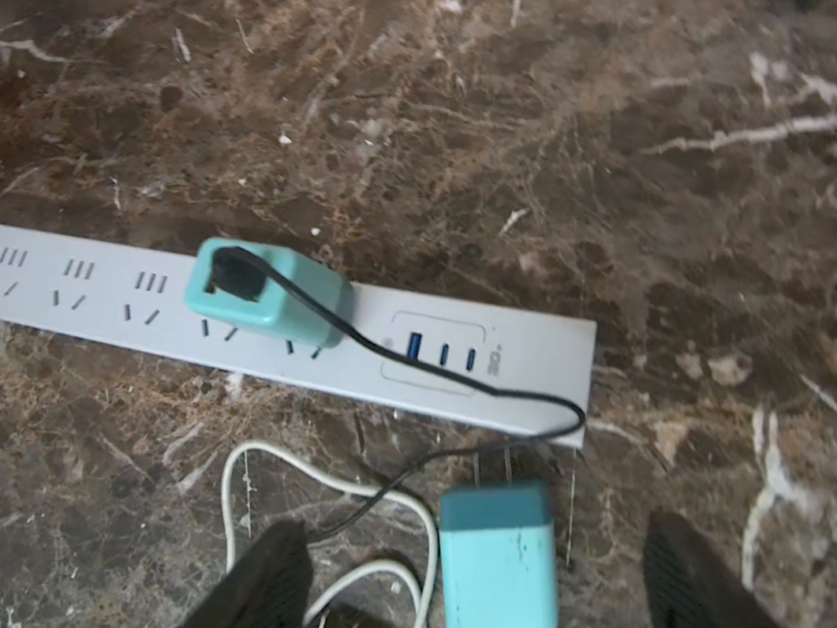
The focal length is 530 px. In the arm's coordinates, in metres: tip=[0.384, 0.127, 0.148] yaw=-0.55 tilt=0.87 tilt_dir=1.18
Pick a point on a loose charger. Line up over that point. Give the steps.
Loose charger: at (501, 562)
Where the gripper would land: (532, 512)
Gap right in the image ≈ -0.012 m
Gap up in the image ≈ -0.015 m
Image right, in the arm's axes = (cos(yaw), sin(yaw)) = (cos(-0.55), sin(-0.55)) = (0.853, -0.523)
Image up, in the arm's axes = (-sin(yaw), cos(yaw)) = (0.523, 0.853)
Move = gap right · image right + gap up · image up = -0.012 · (0.853, -0.523) + (-0.015) · (0.523, 0.853) = (-0.018, -0.007) m
New position = tip + move = (0.384, 0.127) + (-0.018, -0.007) = (0.366, 0.120) m
Distance to move = √((-0.018)² + (-0.007)²) = 0.019 m
Lined up already (within 0.02 m)? 0.019 < 0.02, so yes
